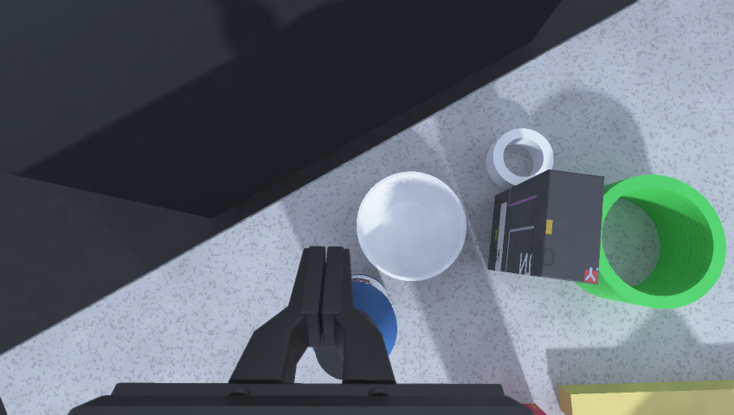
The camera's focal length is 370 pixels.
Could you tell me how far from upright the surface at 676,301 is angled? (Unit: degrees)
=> 90 deg
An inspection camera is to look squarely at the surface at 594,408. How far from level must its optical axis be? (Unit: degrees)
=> 90 deg
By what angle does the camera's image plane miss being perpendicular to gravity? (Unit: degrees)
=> 7 deg
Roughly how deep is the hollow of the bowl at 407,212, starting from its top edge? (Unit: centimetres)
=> 2.6 cm
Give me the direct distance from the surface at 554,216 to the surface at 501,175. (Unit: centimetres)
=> 8.8 cm
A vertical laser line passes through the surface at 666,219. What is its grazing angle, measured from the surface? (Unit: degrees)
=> 0 deg
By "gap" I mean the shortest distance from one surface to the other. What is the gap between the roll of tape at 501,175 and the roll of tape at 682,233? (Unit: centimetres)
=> 3.2 cm
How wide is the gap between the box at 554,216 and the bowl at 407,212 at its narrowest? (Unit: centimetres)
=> 2.7 cm
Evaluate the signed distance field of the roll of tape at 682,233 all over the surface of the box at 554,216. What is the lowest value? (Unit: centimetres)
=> 2.1 cm
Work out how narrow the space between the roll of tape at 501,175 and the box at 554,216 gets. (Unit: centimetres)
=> 0.6 cm
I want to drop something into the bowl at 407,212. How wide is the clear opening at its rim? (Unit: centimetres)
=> 7.9 cm
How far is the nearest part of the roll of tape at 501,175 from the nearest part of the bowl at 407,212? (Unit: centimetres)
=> 4.1 cm
